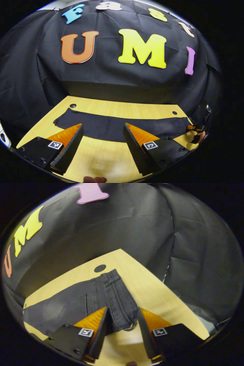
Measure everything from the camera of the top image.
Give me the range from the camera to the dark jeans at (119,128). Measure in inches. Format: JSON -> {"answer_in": 15.2}
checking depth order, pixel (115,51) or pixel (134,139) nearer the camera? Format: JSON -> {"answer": "pixel (134,139)"}
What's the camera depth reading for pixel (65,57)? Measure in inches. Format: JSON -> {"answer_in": 13.2}
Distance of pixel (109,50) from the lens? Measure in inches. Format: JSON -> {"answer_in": 13.7}
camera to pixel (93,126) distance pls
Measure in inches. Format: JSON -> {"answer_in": 14.7}
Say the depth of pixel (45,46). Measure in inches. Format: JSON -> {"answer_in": 10.5}
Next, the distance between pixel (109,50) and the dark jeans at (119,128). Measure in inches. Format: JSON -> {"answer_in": 17.7}
